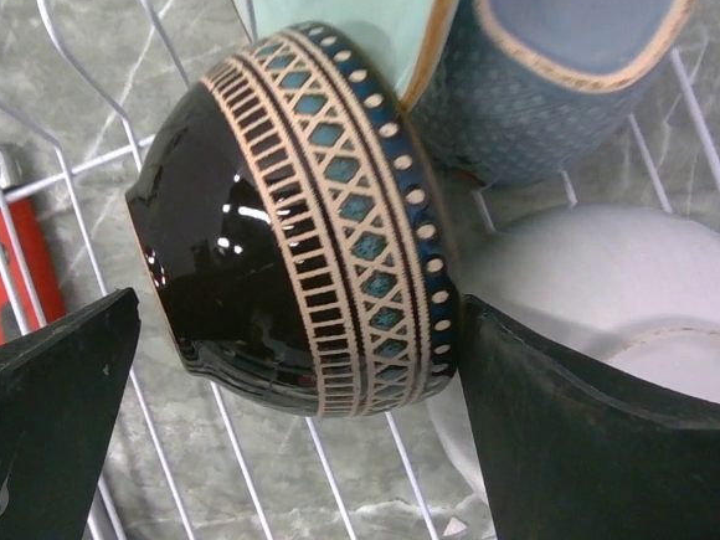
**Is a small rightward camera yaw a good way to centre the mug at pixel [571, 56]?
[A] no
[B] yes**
[B]

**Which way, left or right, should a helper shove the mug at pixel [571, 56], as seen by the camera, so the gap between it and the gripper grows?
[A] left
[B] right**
[B]

